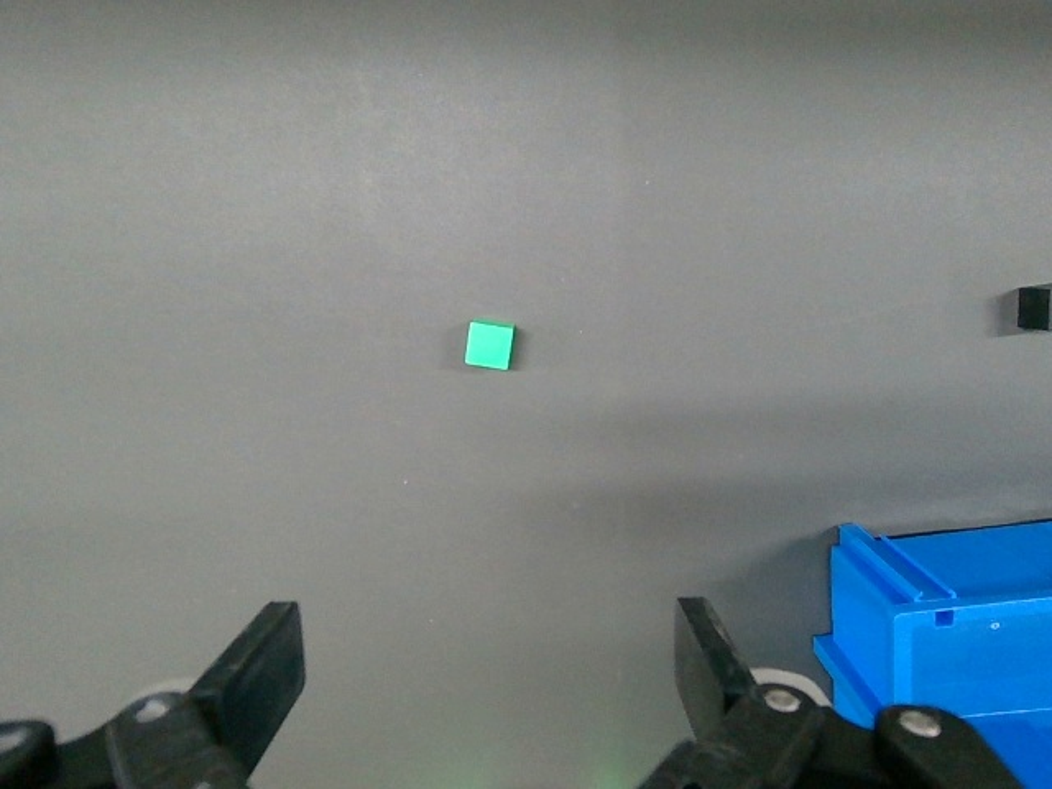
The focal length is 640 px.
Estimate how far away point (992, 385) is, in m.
0.563
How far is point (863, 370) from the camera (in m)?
0.561
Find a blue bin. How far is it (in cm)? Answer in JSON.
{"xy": [941, 615], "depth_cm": 45.8}
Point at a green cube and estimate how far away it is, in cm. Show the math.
Pixel: (490, 337)
Opposite edges: (486, 368), (492, 322)
Apparent span = sqrt((492 - 486)^2 + (368 - 322)^2) = 46 px
Physical span ≈ 3.9 cm
Distance = focal length * physical span / apparent span = 640 * 3.9 / 46 = 54.3 cm
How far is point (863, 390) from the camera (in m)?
0.565
